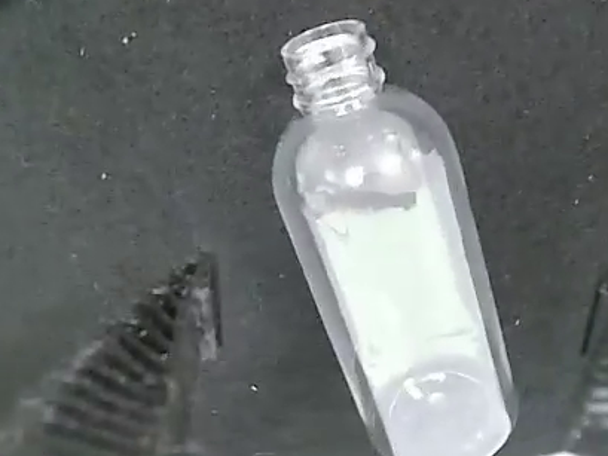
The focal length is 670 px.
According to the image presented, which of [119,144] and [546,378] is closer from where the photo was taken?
[119,144]

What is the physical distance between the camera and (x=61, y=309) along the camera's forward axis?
17.8 cm

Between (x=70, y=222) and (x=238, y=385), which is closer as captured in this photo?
(x=70, y=222)

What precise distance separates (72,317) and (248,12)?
3.61 inches

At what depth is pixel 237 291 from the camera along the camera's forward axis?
0.18 m

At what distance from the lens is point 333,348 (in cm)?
18.2

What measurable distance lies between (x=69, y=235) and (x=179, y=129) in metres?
0.04

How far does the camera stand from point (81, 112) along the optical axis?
0.16 meters

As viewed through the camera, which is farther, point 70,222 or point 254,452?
point 254,452

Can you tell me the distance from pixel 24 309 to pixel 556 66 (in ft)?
0.49

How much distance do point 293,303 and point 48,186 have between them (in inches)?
2.82

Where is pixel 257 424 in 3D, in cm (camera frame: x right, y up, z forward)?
(-1.4, -5.8, 20.6)

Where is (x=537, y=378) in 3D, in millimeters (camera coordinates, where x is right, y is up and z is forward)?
(73, -47, 215)

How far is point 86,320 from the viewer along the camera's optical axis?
18.1 cm

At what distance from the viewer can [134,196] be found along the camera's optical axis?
0.17 m

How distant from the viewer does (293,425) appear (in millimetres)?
208

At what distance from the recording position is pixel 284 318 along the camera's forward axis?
0.626 feet

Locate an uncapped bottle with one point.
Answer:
[385,238]
